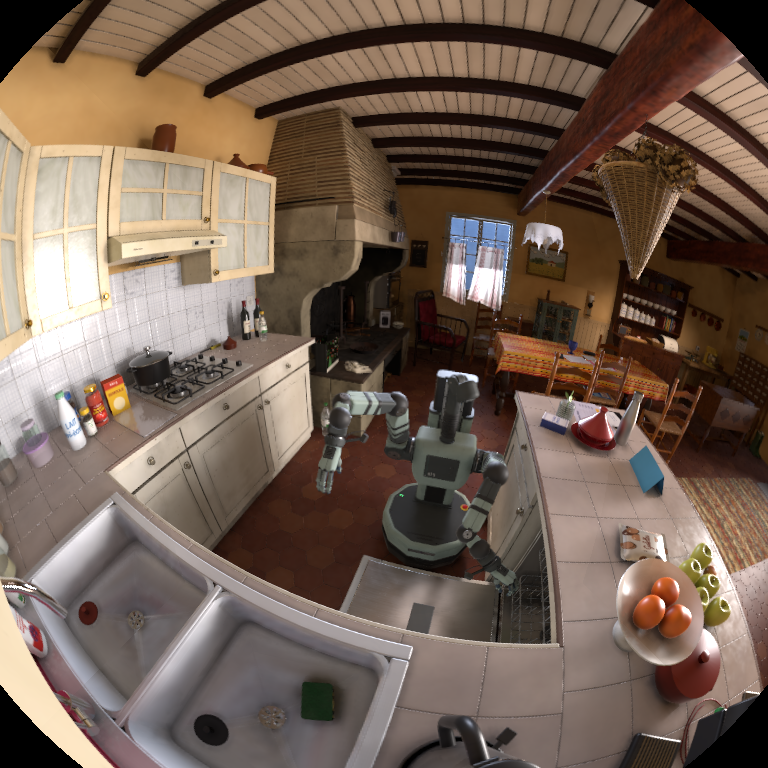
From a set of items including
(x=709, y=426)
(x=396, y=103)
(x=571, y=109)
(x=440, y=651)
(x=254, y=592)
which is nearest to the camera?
(x=440, y=651)

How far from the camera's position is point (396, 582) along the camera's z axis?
1174mm

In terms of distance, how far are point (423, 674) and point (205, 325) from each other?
2.188m

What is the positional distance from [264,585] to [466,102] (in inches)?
112.79

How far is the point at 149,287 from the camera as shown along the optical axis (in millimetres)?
1268

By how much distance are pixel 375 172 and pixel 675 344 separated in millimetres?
5344

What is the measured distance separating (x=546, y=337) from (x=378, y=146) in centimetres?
358.5

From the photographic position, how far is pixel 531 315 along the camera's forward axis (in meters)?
4.256

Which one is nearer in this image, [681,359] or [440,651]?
[440,651]

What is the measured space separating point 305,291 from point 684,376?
19.322 ft

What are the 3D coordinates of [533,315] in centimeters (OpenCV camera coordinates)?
(241.8, -110.8, 424.7)

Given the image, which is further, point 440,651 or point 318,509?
point 318,509

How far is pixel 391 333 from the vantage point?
144.69 inches

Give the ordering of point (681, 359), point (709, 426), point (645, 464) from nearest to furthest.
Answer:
point (645, 464) → point (709, 426) → point (681, 359)

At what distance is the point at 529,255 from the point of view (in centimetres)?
388.2

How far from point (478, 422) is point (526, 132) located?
2777 mm

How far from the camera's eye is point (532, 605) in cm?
102.6

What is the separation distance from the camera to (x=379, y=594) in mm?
1109

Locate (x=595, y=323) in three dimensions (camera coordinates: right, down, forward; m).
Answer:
(3.521, -1.007, 3.943)

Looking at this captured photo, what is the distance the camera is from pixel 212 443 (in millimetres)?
1314

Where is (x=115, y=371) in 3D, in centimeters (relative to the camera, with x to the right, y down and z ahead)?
(-148.2, -6.9, 114.3)

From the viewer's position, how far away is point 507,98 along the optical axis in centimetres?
124.3

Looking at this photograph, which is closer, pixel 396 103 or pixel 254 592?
pixel 254 592
